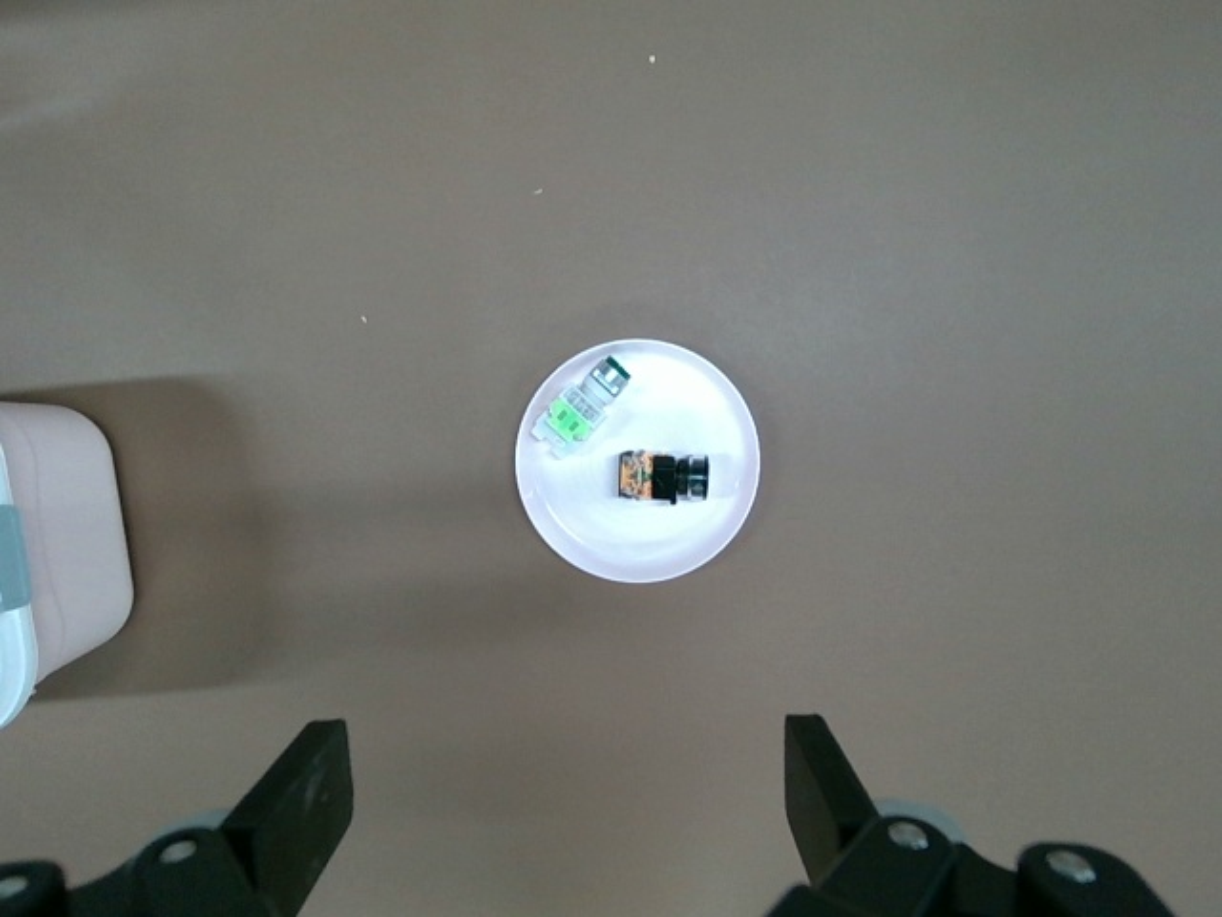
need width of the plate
185 millimeters

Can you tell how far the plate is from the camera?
568 millimeters

